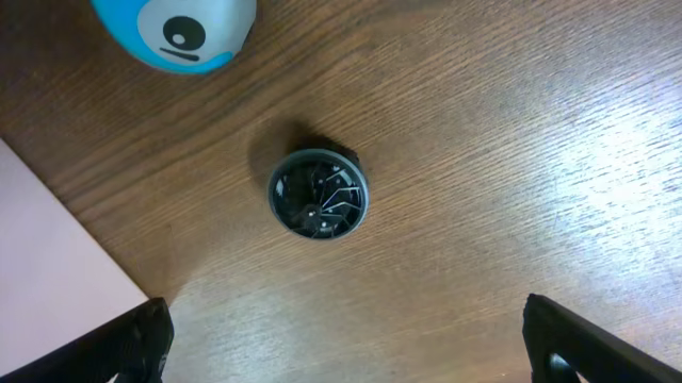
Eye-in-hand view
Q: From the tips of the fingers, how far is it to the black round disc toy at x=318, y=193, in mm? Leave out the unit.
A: 86
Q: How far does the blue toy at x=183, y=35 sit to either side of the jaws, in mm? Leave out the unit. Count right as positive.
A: -55
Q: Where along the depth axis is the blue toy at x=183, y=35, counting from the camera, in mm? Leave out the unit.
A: 122
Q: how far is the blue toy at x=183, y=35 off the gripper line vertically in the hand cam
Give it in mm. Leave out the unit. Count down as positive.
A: -71
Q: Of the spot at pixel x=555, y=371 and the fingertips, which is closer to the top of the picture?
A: the fingertips
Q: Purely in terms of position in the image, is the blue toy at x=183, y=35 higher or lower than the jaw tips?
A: higher
